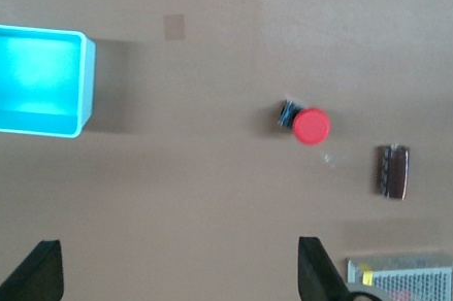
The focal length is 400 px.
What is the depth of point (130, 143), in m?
0.483
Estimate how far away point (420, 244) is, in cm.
51.0
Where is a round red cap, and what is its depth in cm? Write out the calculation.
Position in the image: (311, 128)
Endpoints: (292, 126), (329, 126)
Size in the image = 329 - 292 = 37 px
Physical size ≈ 3.9 cm
Distance from the camera = focal length * physical size / size in the image = 400 * 3.9 / 37 = 42.2 cm
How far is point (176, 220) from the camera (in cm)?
49.6
